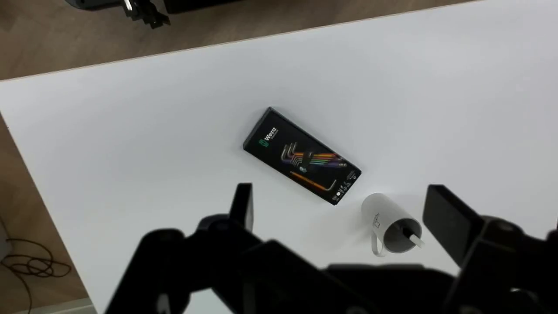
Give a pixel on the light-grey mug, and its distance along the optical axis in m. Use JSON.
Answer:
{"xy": [383, 212], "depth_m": 0.675}

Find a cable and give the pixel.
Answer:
[37,268]

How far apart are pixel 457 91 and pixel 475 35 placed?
0.115 m

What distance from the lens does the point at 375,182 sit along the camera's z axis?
0.741m

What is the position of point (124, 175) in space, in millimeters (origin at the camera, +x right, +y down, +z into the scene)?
(-313, 33, 643)

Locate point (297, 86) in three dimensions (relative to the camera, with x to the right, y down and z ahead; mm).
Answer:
(35, -145, 636)

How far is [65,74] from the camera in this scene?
56.4 centimetres

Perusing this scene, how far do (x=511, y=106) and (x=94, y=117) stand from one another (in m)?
0.885

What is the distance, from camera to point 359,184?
28.97 inches

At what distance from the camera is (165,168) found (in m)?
0.650

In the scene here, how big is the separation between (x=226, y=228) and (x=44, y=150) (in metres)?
0.651

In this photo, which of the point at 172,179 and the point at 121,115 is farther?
the point at 172,179

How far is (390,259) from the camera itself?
2.719ft

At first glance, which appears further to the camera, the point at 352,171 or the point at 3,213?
the point at 3,213

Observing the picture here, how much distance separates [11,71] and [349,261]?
54.13 inches

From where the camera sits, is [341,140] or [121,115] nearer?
[121,115]

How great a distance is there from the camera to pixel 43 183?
2.052 feet

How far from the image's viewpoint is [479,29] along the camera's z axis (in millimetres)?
658

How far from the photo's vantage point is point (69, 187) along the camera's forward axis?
2.081ft
